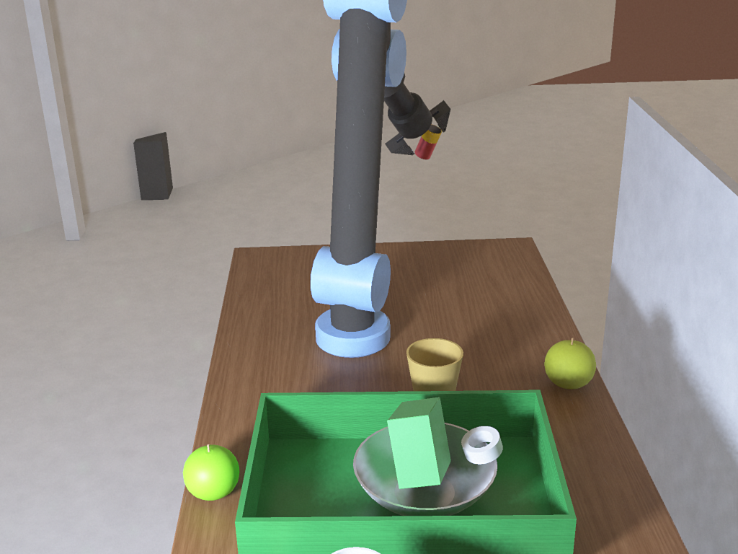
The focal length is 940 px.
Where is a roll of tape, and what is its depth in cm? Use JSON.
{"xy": [484, 451], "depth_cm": 116.0}
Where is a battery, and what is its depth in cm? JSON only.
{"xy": [428, 143], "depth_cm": 178.9}
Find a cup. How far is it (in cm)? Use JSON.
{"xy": [434, 357], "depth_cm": 139.9}
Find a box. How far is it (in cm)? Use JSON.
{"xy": [419, 443], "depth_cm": 112.9}
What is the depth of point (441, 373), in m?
1.327
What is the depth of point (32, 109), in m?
3.485
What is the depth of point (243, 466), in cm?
125.5
